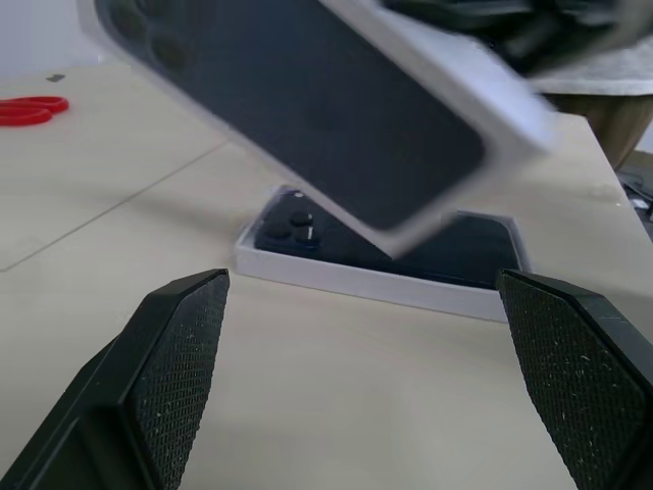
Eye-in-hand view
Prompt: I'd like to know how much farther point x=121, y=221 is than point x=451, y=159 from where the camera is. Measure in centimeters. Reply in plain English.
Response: Along the depth axis, point x=121, y=221 lies beyond point x=451, y=159 by 16.1 centimetres.

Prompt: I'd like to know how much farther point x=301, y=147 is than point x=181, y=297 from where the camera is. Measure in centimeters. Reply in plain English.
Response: Along the depth axis, point x=301, y=147 lies beyond point x=181, y=297 by 7.3 centimetres.

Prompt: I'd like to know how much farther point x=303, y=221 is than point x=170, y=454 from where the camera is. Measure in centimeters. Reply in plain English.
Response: Along the depth axis, point x=303, y=221 lies beyond point x=170, y=454 by 19.4 centimetres.

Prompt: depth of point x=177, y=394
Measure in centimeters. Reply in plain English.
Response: The distance between the lens and point x=177, y=394 is 7.0 centimetres.

